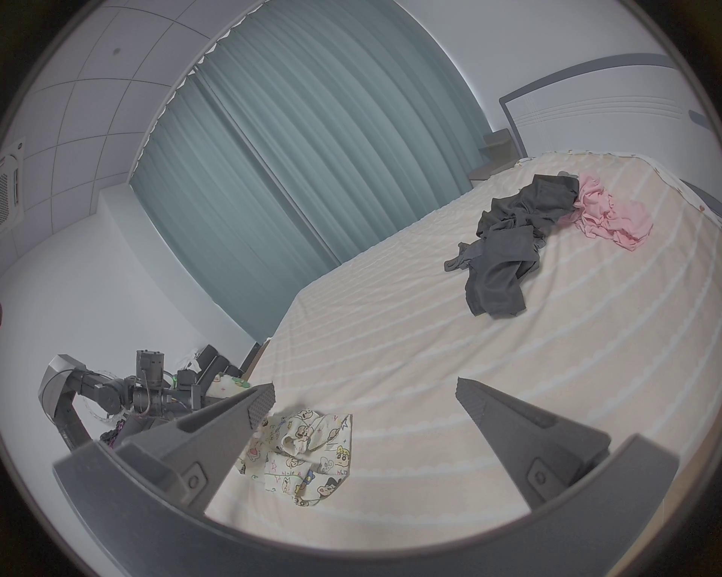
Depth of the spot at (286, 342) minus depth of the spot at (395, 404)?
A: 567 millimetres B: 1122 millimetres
A
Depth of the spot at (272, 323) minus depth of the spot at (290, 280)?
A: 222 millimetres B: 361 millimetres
B
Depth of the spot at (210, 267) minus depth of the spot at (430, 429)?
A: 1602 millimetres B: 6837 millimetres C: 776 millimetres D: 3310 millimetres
A
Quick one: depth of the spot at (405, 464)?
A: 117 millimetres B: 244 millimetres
B
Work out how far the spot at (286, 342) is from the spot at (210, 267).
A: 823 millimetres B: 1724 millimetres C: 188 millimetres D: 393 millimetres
B
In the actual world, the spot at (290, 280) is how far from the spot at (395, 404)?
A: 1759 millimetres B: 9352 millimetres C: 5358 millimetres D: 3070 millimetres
A
